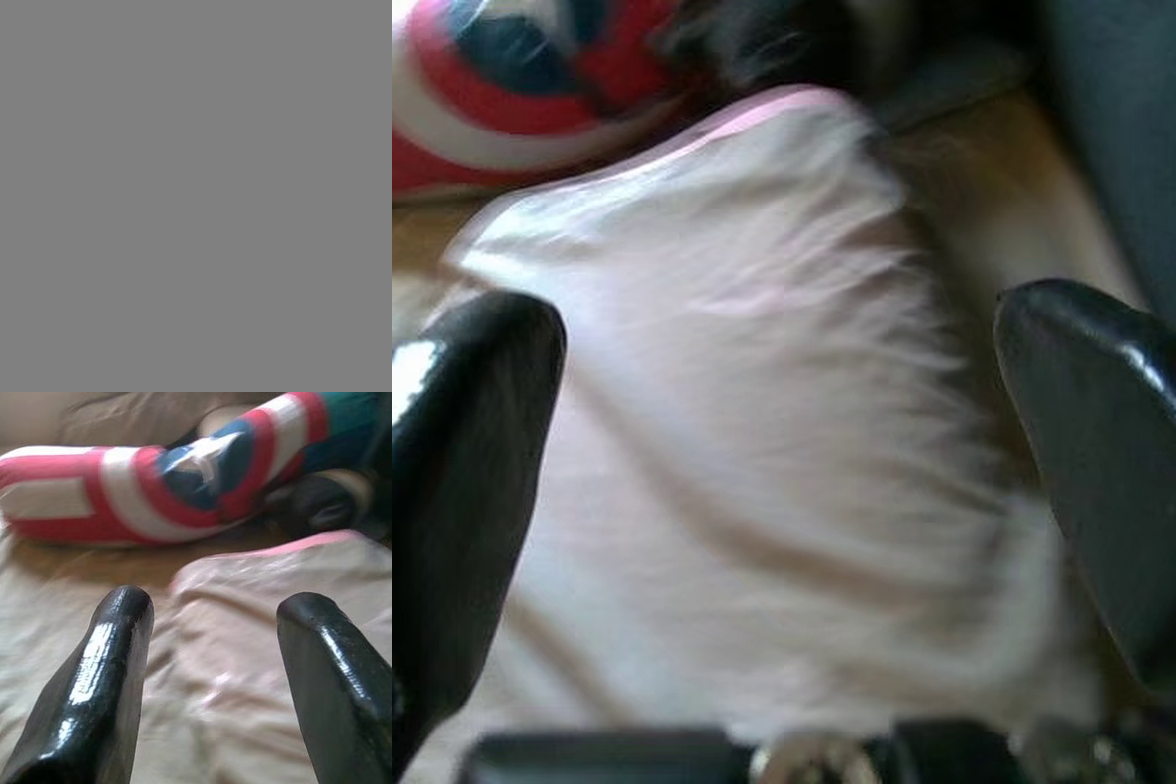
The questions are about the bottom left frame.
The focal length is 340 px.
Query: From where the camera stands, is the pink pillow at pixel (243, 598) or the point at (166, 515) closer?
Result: The pink pillow at pixel (243, 598).
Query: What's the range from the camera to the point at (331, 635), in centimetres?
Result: 7.5 cm.
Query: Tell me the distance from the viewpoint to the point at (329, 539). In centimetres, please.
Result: 60.5 cm.
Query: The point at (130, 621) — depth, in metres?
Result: 0.079 m.
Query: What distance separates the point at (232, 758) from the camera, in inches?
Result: 12.9 in.
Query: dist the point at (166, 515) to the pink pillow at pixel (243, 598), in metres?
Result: 0.280 m.
